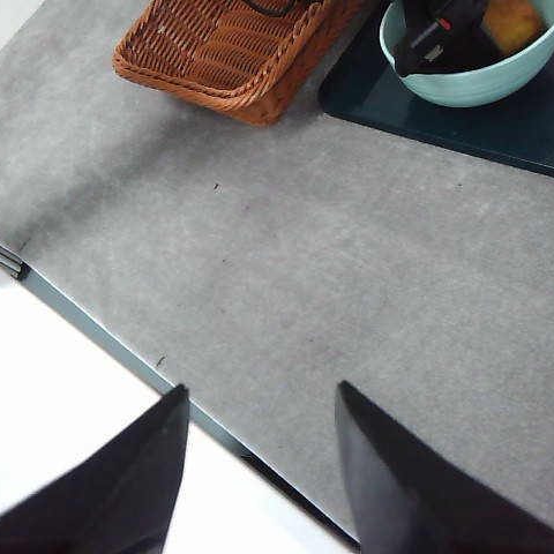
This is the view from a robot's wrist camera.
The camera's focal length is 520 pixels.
**How far does the arm still need to advance before the fingertips are even with the bowl @ (470,81)?
A. 23.4 centimetres
B. 10.8 centimetres**
A

**If the end effector wanted to touch the fruit @ (515,23), how should it shift along each of its own axes?
A. 16.4 centimetres to the left, then 10.2 centimetres down, then 26.7 centimetres forward
B. 16.4 centimetres to the left, then 10.2 centimetres up, then 26.7 centimetres forward
C. 16.4 centimetres to the right, then 10.2 centimetres up, then 26.7 centimetres forward
D. 16.4 centimetres to the right, then 10.2 centimetres down, then 26.7 centimetres forward**
C

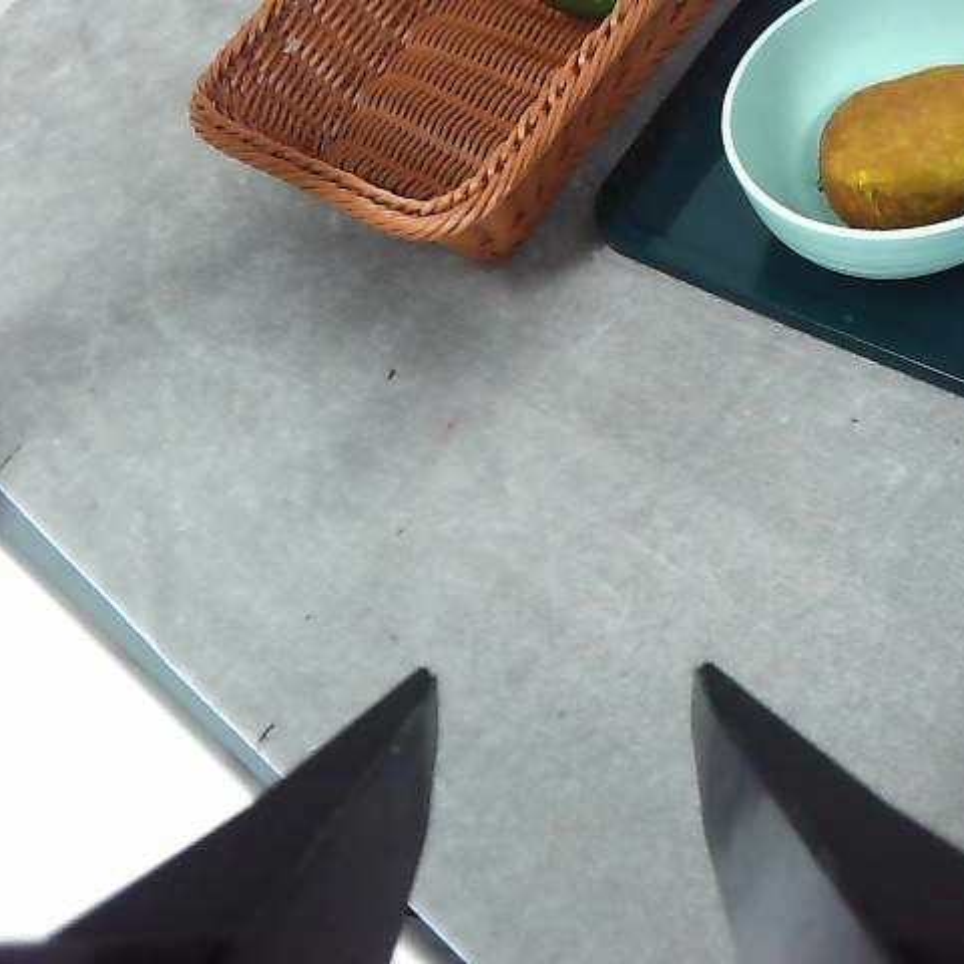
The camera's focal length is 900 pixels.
**How far does the arm still need to advance before the fingertips are even with the brown wicker basket @ (444,101)?
A. 38.6 centimetres
B. 21.9 centimetres**
A

**If the end effector wanted to touch the brown fruit @ (926,145), how should it shift along each of its own axes?
A. 12.3 centimetres to the right, then 6.6 centimetres down, then 22.3 centimetres forward
B. 12.3 centimetres to the left, then 6.6 centimetres up, then 22.3 centimetres forward
C. 12.3 centimetres to the left, then 6.6 centimetres down, then 22.3 centimetres forward
D. 12.3 centimetres to the right, then 6.6 centimetres up, then 22.3 centimetres forward**
D

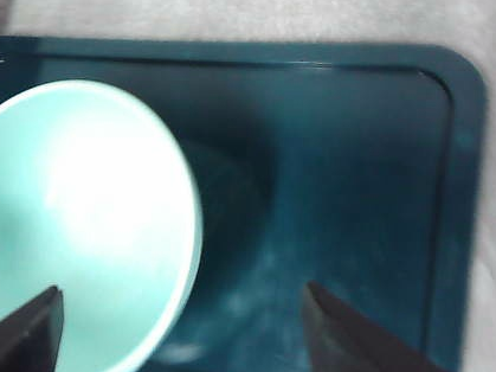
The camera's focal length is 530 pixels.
**How far does the arm still need to advance before the fingertips are even with the bowl @ (65,235)?
A. 4.2 centimetres
B. 2.3 centimetres
C. 7.4 centimetres
D. 13.1 centimetres**
D

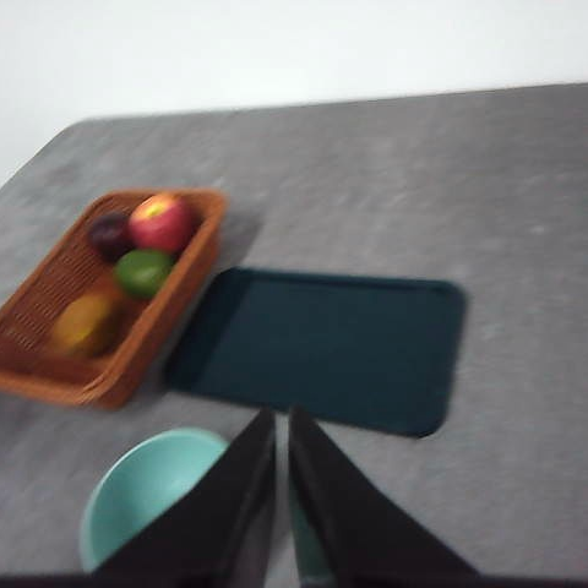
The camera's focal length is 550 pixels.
**How far does the arm still need to advance before the fingertips are even with the tray @ (337,349)?
A. 34.3 centimetres
B. 71.2 centimetres**
A

